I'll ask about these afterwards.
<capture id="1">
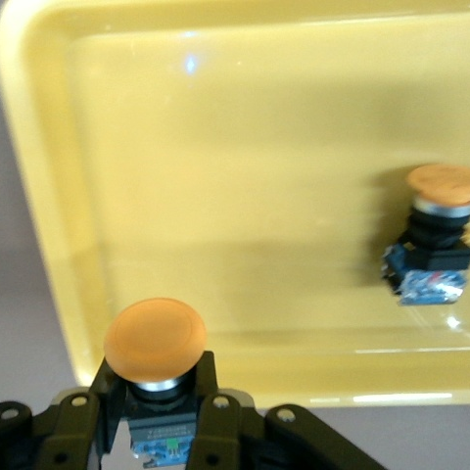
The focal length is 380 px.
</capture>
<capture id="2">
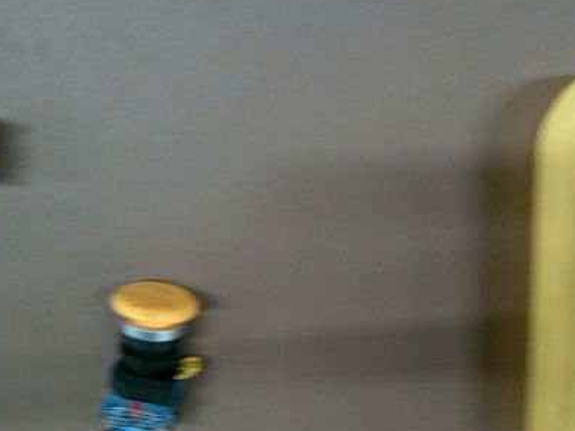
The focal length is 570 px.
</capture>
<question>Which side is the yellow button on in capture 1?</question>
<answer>Right.</answer>
